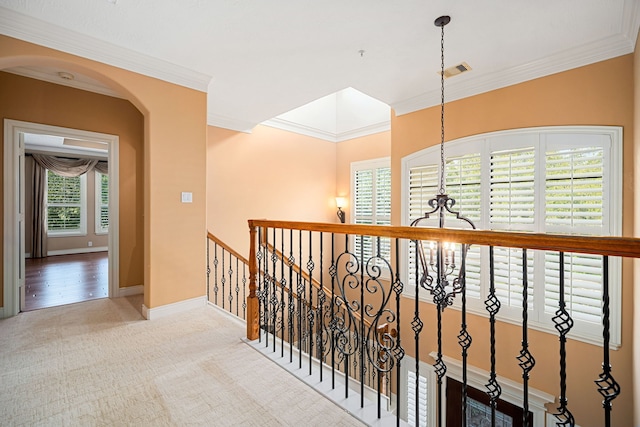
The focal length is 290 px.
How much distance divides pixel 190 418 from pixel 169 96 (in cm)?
293

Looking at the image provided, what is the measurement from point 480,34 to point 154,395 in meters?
3.72

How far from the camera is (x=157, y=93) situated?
9.92ft

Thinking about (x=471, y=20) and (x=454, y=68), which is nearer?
(x=471, y=20)

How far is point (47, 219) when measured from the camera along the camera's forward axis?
7391 millimetres

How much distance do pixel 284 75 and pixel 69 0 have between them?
6.03ft

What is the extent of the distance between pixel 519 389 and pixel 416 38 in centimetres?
364

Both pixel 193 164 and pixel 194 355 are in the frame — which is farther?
pixel 193 164

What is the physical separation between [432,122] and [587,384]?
320 centimetres

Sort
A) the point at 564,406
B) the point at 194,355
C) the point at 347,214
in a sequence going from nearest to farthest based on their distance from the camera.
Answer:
the point at 564,406 < the point at 194,355 < the point at 347,214

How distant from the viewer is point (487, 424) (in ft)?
11.2

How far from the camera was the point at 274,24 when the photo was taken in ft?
8.01

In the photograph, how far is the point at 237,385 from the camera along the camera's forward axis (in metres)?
1.91

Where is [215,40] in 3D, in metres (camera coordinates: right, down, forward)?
(-0.94, -1.56, 2.65)

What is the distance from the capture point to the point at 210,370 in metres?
2.08

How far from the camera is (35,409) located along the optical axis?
1.68 meters

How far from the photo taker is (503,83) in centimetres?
328

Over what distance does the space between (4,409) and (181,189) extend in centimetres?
207

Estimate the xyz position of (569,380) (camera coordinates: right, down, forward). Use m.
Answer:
(2.43, 1.63, 2.86)

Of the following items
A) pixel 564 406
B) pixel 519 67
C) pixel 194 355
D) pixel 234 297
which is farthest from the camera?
pixel 234 297

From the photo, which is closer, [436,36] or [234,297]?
[436,36]

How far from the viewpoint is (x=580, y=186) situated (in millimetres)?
2814

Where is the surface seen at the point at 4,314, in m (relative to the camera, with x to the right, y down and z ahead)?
(-3.23, 1.03, 3.01)
